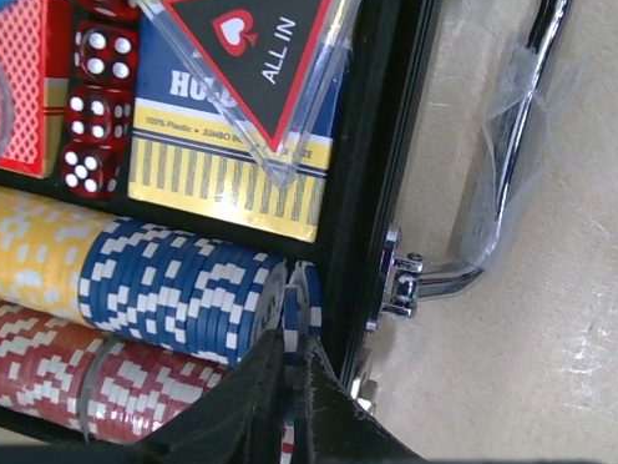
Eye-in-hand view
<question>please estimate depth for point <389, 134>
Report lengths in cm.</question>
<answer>14.7 centimetres.</answer>
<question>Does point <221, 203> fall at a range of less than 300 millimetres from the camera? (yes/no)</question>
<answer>Yes.</answer>
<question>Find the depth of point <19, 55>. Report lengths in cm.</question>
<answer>17.7 centimetres.</answer>
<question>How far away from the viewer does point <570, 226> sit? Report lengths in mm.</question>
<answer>174 millimetres.</answer>
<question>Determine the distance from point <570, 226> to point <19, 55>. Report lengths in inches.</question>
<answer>7.4 inches.</answer>
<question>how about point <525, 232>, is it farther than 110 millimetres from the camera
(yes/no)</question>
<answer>Yes.</answer>
